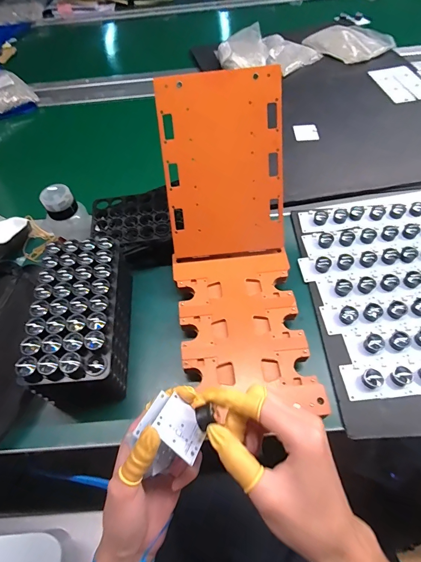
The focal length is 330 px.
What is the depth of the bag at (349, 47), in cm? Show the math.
Edges: (302, 41), (395, 47)
True span ≈ 24.5 cm
Apparent span = √((395 − 302)² + (47 − 41)²) = 93 px
Depth = focal length × true span / apparent span = 330 × 24.5 / 93 = 86.9 cm
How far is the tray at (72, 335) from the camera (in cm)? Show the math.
Edges: (79, 240), (70, 413)
True span ≈ 22.8 cm
Apparent span = √((79 − 70)² + (413 − 240)²) = 173 px
Depth = focal length × true span / apparent span = 330 × 22.8 / 173 = 43.5 cm
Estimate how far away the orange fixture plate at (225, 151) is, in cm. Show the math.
Edges: (218, 70), (218, 256)
True span ≈ 25.5 cm
Apparent span = 256 − 70 = 186 px
Depth = focal length × true span / apparent span = 330 × 25.5 / 186 = 45.2 cm
